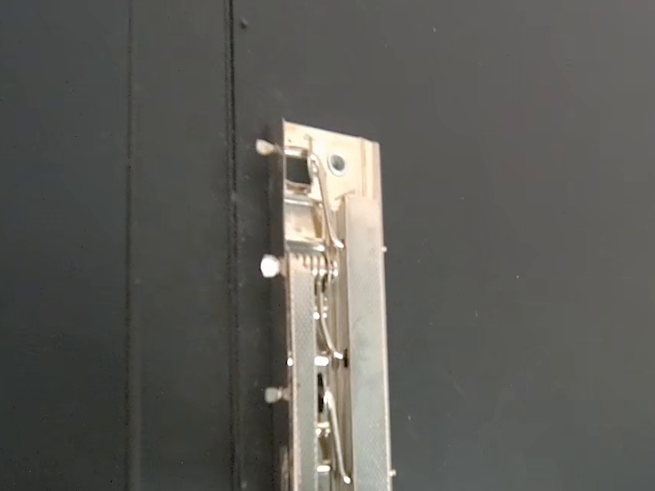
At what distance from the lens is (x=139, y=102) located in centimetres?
10.8

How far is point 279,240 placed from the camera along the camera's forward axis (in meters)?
0.109

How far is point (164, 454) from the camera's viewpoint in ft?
0.296

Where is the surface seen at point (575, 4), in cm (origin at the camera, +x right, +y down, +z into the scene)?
(8.4, -7.4, 18.2)

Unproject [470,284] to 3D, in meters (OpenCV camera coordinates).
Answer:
(0.038, 0.010, 0.131)

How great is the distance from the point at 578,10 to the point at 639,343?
0.353ft

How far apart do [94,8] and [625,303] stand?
0.159m

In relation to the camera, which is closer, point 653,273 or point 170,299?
point 170,299

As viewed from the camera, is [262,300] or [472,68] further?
[472,68]

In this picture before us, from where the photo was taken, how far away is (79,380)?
0.088 m

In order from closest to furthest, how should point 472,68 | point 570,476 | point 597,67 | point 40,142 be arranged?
point 40,142 < point 570,476 < point 472,68 < point 597,67

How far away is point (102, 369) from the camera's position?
0.090m

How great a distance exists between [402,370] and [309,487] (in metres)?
0.034

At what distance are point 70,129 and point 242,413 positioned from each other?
0.057m

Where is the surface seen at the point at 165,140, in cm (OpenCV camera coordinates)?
(-3.1, -1.8, 10.8)

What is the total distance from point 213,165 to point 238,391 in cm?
4.3

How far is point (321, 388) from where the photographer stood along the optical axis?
10.4 cm

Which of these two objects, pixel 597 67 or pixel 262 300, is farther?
pixel 597 67

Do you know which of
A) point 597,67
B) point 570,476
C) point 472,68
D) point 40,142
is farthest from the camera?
point 597,67

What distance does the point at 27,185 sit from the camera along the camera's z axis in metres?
0.094

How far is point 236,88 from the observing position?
0.387 feet

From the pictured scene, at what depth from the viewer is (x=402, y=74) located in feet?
0.459

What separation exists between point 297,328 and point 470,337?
0.162 ft
